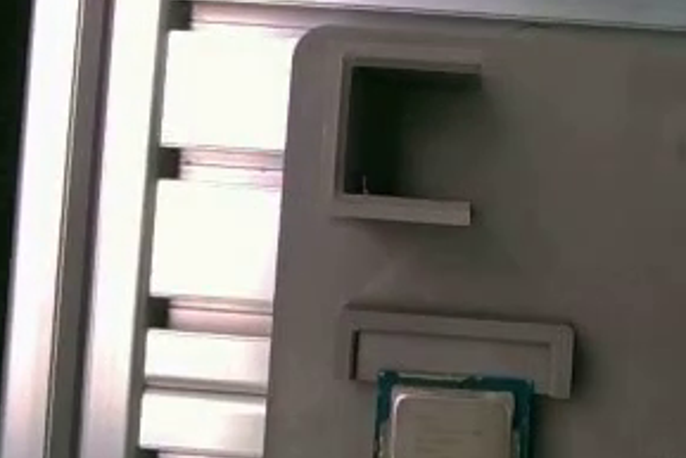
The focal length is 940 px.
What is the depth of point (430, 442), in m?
0.225
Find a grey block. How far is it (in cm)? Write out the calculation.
Position in the image: (380, 340)
Endpoints: (341, 343), (570, 361)
Span in the image = sqrt((570 - 341)^2 + (361 - 343)^2) = 230 px
Physical span: about 5.6 cm
Distance = focal length * physical span / span in the image = 940 * 5.6 / 230 = 22.9 cm
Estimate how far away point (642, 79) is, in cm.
24.2
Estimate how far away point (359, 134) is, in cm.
21.9
